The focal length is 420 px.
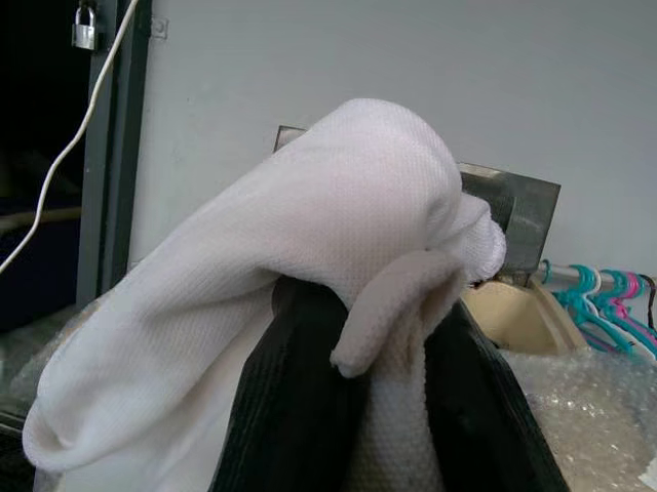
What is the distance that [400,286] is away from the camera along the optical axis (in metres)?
0.061

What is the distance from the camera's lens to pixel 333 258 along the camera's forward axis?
6.9 cm

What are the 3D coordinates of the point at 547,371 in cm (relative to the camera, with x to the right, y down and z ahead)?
(17.9, 10.6, 33.7)

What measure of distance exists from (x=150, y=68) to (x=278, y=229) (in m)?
0.947

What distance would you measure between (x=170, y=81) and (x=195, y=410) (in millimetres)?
911

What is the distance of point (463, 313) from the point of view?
0.220ft

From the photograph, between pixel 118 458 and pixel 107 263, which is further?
pixel 107 263

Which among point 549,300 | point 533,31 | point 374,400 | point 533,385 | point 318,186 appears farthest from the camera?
point 533,31

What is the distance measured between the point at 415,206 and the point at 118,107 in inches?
36.84

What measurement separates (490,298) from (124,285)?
23.86 inches

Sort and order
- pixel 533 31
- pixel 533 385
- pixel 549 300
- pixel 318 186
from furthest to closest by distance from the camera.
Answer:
pixel 533 31, pixel 549 300, pixel 533 385, pixel 318 186

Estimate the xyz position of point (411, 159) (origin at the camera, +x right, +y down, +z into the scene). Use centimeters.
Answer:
(1.7, -1.7, 8.5)

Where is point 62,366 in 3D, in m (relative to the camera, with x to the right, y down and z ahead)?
(-0.060, 0.028, 0.093)

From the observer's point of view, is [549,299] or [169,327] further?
[549,299]

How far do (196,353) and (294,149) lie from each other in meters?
0.049

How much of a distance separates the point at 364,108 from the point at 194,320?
0.202 feet

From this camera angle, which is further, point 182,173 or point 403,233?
point 182,173

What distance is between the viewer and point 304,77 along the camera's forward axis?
0.841 m

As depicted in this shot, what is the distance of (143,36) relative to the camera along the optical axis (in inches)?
32.98

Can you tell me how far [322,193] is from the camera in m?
0.076

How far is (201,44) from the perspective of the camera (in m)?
0.847

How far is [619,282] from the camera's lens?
0.668m

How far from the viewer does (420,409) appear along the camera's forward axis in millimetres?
58
